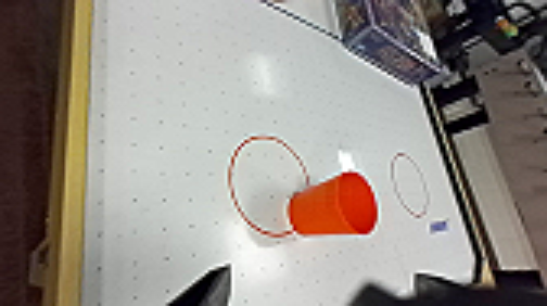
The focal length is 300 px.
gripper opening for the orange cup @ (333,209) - 5.7cm
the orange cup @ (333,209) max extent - 10.2cm
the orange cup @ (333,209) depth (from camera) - 31.0cm
